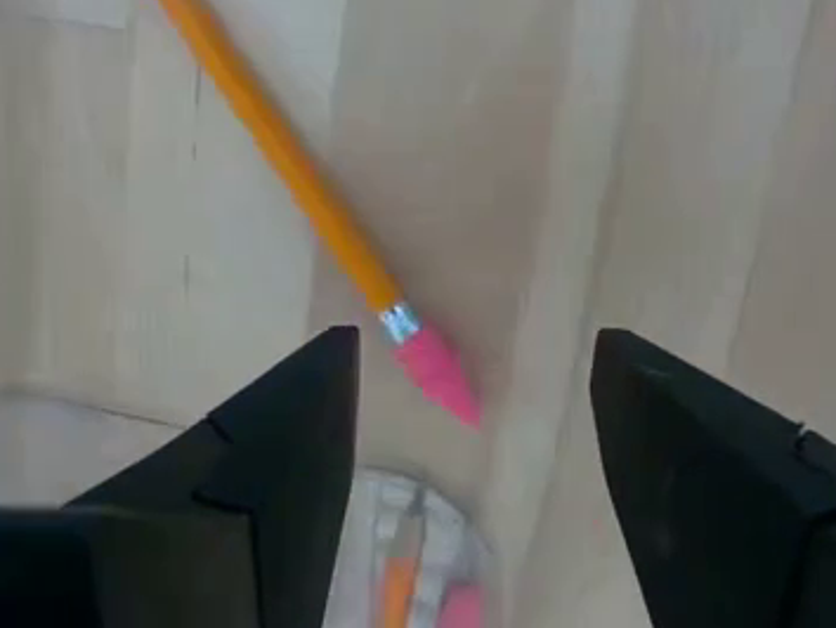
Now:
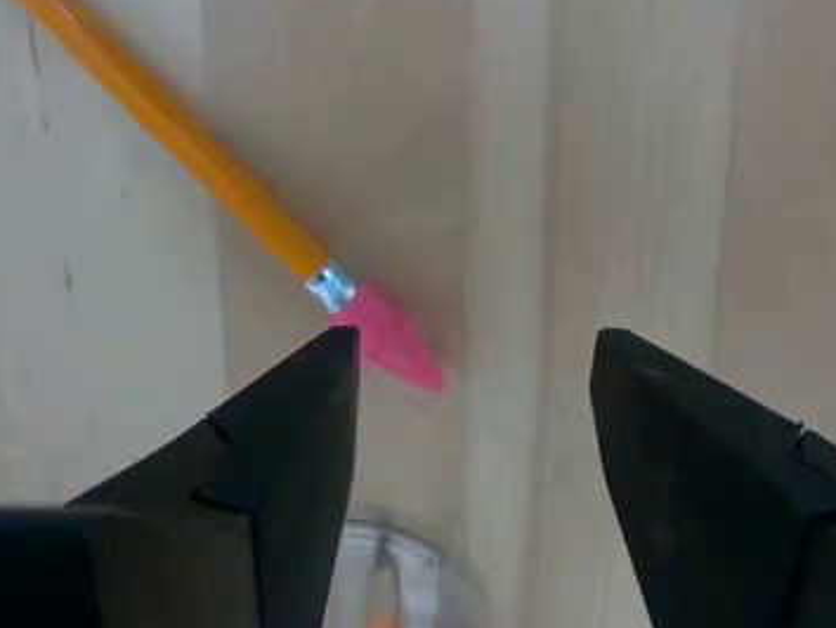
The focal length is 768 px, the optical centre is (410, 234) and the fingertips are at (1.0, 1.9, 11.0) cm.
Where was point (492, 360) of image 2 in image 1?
[525, 402]
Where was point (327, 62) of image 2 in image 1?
[428, 134]
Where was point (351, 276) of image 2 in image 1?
[417, 315]
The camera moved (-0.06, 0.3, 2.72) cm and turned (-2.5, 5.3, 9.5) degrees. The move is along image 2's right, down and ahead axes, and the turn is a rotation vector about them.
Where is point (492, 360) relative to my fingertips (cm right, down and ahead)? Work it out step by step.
Same point in image 1: (525, 402)
Lens distortion: small, but there's too little parallax to triangulate reliably
Depth by eye ≈ 14.7 cm
Right of the camera = (x - centre x) × depth / focal length = (492 - 410) × 14.7 / 768 = 1.6 cm
Down from the camera = (y - centre y) × depth / focal length = (360 - 234) × 14.7 / 768 = 2.4 cm
From the fingertips = (right, down, depth) - fingertips = (1.6, 2.4, 14.7) - (1.0, 1.9, 11.0) = (0.6, 0.5, 3.7) cm
Between the fingers? no
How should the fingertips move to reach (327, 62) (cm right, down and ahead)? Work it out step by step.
Same point in image 1: (428, 134)
Lens distortion: small
Without the rotation = (428, 134) rotated by (2.5, -5.3, -9.5) degrees = (337, 104)
Disparity in y = 104 - 62 = 42 px
Pixels from centre = 104 - 234 = -130 px
Depth = (focal length × move down - pixels from centre × move ahead) / disparity = (768 × 0.3 - (-130) × 2.72) / 42 = (230.4 - (-353.6)) / 42 = 584 / 42 = 13.9 cm
Right of the camera = (x - centre x) × depth / focal length = (327 - 410) × 13.9 / 768 = -1.5 cm
Down from the camera = (y - centre y) × depth / focal length = (62 - 234) × 13.9 / 768 = -3.1 cm
From the fingertips = (right, down, depth) - fingertips = (-1.5, -3.1, 13.9) - (1.0, 1.9, 11.0) = (-2.5, -5.0, 2.9) cm
Between the fingers? no
